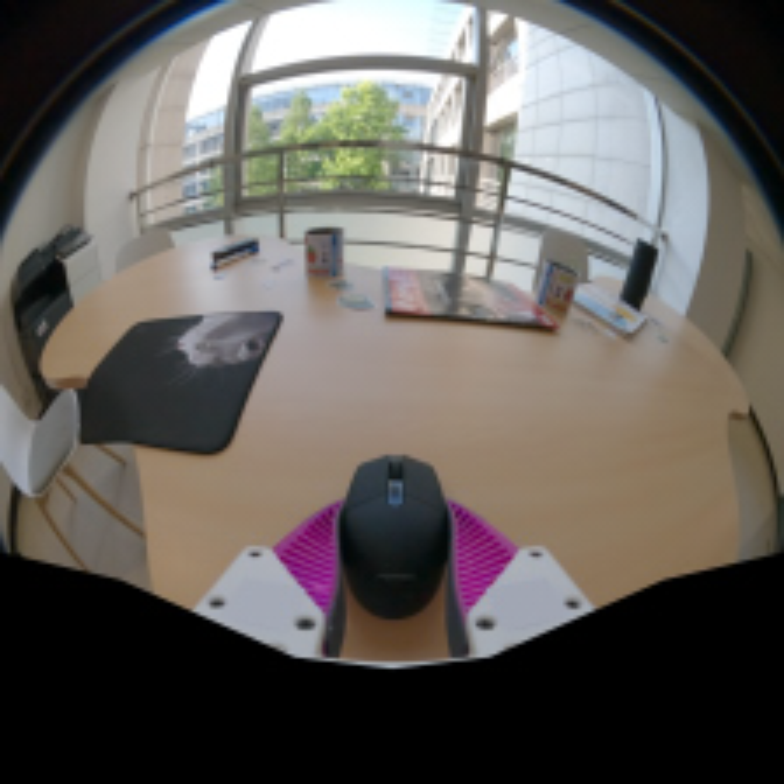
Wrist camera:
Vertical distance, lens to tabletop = 7.7 inches
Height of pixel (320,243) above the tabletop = 2.6 inches
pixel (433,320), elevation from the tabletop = 0.0 inches
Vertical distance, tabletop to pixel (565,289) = 1.9 inches
